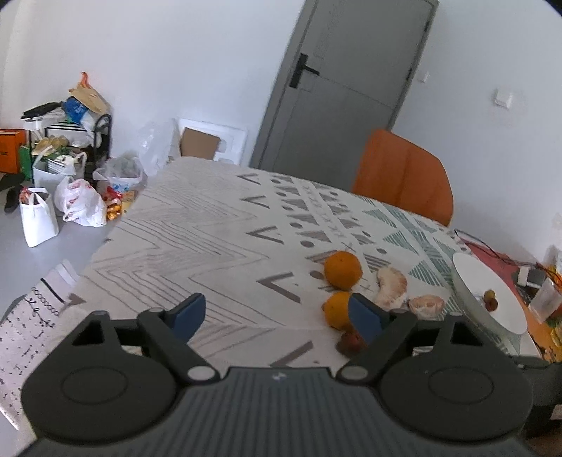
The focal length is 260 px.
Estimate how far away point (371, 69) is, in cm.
142.7
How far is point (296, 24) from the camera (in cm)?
121.2
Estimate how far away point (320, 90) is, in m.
1.492
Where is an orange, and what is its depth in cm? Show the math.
Location: (335, 309)
Endpoints: (336, 292), (336, 330)
Size in the image = 330 - 292 = 38 px
Actual size ≈ 3.6 cm
Depth = focal length * actual size / size in the image = 260 * 3.6 / 38 = 24.6 cm
